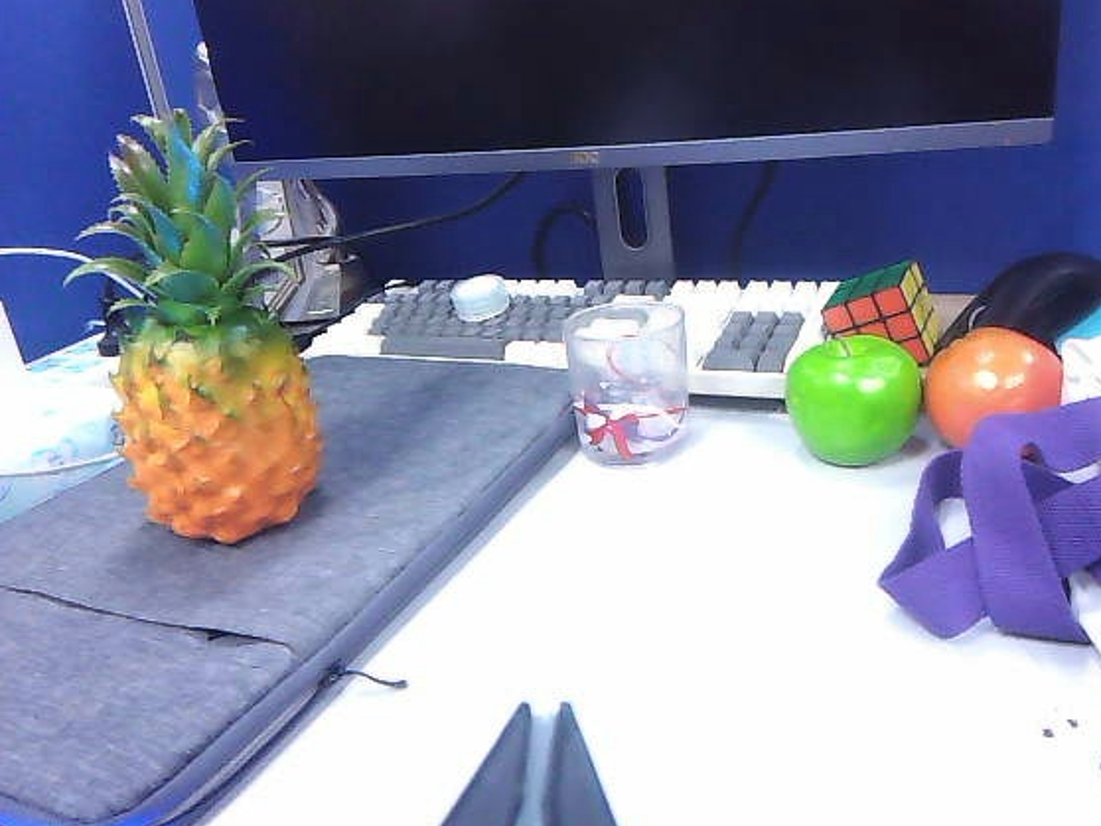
[request] At what distance from the camera does the keyboard appear?
A) 133.7 cm
B) 66.4 cm
[reply] B
[request] How far from the camera would you say the pineapple is?
A) 46.2 cm
B) 29.3 cm
[reply] A
[request] The glossy green apple width?
A) 7.7 cm
B) 23.5 cm
C) 13.5 cm
[reply] A
[request] The colorful puzzle cube or the glossy green apple: which one is nearer the camera?
A) the glossy green apple
B) the colorful puzzle cube
[reply] A
[request] Range to the smooth round orange fruit?
A) 50.1 cm
B) 100.6 cm
C) 24.9 cm
D) 202.1 cm
[reply] A
